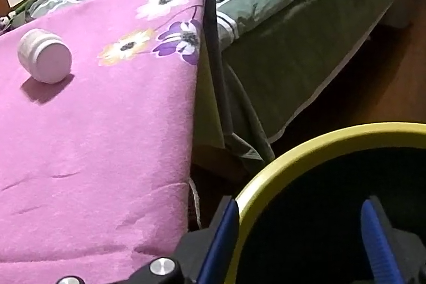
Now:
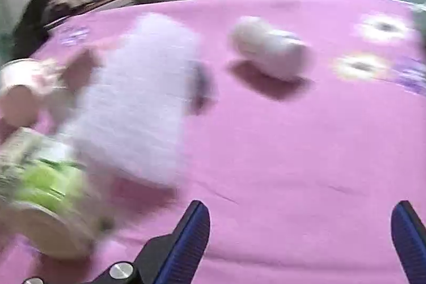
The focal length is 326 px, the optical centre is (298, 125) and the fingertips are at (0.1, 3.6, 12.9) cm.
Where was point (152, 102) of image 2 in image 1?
out of view
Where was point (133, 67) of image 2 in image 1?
out of view
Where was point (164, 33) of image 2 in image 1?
out of view
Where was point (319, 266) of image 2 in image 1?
[27, 254]
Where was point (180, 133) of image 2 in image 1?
out of view
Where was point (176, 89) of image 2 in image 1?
out of view
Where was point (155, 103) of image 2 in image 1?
out of view
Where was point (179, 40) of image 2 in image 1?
out of view
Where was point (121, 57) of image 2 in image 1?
out of view
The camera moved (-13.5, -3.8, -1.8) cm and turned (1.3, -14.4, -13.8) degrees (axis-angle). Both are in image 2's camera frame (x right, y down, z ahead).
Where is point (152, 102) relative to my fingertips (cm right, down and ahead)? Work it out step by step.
Same point in image 1: out of view, so can't triangulate
Depth ≈ 21.2 cm
Right of the camera ≈ -10.3 cm
Down from the camera ≈ -1.6 cm
From the fingertips = (right, down, depth) - fingertips = (-10.3, -1.6, 21.2) - (0.1, 3.6, 12.9) = (-10.4, -5.2, 8.3) cm
Between the fingers? no
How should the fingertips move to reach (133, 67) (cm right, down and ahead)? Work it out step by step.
Same point in image 1: out of view, so can't triangulate
Depth ≈ 21.0 cm
Right of the camera ≈ -11.9 cm
Down from the camera ≈ -4.1 cm
From the fingertips = (right, down, depth) - fingertips = (-11.9, -4.1, 21.0) - (0.1, 3.6, 12.9) = (-12.0, -7.7, 8.1) cm
Between the fingers? no
